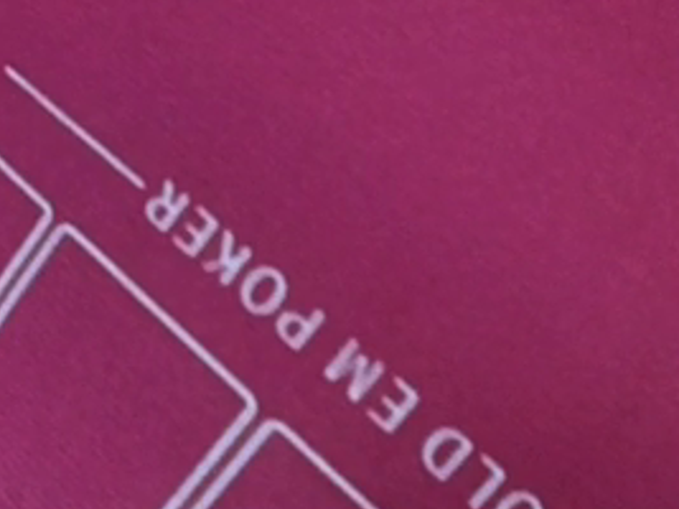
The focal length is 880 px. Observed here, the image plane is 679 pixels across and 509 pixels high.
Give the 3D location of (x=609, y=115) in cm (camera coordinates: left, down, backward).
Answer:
(-3.0, -1.6, -9.5)

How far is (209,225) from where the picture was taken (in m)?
0.104

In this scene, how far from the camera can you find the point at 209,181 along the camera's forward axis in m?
0.105

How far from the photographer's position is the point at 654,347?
9.1 cm

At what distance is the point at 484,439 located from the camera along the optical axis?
9.3 cm

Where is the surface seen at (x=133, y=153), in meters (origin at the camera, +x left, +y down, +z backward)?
(0.026, -0.013, -0.108)

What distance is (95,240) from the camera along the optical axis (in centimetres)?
10.8

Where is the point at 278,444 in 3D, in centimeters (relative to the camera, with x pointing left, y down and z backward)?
(0.7, 2.2, -9.9)

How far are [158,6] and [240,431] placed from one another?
55 mm

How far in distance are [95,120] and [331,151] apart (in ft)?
0.105

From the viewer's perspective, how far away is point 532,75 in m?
0.098

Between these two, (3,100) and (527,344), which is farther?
(3,100)

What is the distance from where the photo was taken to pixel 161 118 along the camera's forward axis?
10.8cm

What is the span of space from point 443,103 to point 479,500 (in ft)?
0.146

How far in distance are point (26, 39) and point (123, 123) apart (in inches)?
0.84

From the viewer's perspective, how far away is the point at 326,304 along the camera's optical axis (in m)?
0.100

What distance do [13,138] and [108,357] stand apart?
33mm

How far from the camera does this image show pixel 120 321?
10.6cm
